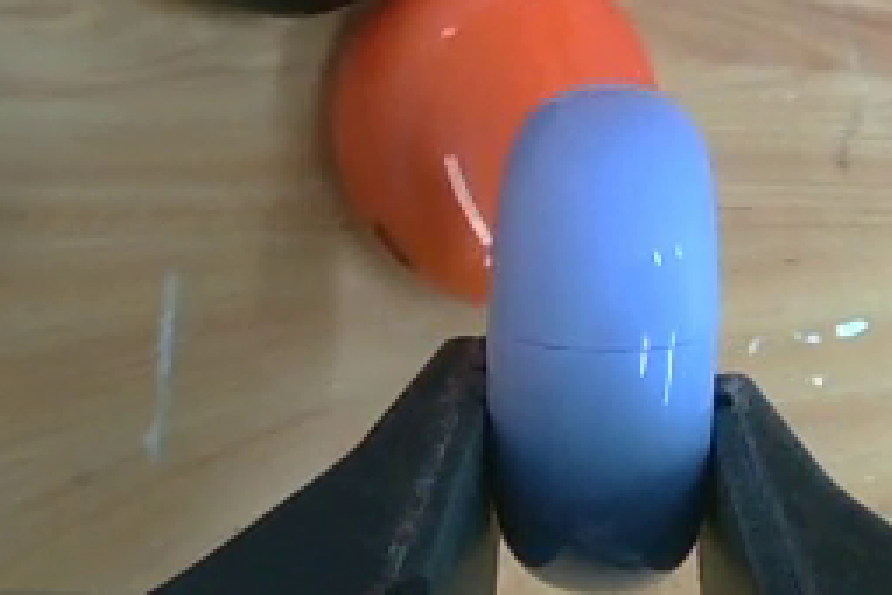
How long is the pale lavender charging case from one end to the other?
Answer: 44 millimeters
